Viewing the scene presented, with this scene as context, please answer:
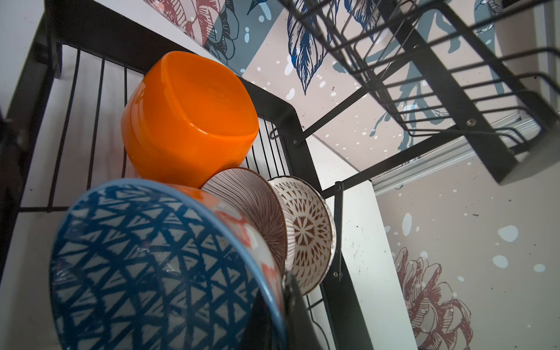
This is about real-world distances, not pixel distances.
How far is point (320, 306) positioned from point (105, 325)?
9.63 inches

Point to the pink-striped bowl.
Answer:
(251, 206)

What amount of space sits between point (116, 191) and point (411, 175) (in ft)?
2.432

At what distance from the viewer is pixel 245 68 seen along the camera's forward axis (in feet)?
1.388

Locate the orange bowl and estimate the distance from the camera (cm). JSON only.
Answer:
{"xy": [187, 121], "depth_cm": 14.8}

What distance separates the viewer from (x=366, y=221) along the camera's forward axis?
0.510m

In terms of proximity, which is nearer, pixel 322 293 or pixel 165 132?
pixel 165 132

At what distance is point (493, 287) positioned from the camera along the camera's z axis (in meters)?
0.422

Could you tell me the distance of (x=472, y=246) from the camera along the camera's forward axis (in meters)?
0.471

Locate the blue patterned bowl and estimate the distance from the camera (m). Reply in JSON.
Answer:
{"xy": [145, 260], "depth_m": 0.120}

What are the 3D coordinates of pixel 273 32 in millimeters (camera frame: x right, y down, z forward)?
(-10, -251, 378)

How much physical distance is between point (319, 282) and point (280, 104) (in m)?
0.257

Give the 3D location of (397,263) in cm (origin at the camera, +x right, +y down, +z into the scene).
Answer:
(35.0, 25.2, 58.0)

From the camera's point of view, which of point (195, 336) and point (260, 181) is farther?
point (260, 181)

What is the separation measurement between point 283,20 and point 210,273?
405mm

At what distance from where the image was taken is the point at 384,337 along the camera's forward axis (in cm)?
36.2

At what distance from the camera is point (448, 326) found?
17.82 inches

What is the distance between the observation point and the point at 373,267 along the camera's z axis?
1.448 ft

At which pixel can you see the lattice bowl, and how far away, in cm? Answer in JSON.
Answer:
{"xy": [305, 233], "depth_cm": 21.0}

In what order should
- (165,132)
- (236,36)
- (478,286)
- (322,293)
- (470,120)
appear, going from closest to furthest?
(165,132)
(470,120)
(322,293)
(236,36)
(478,286)

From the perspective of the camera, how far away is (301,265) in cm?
20.4
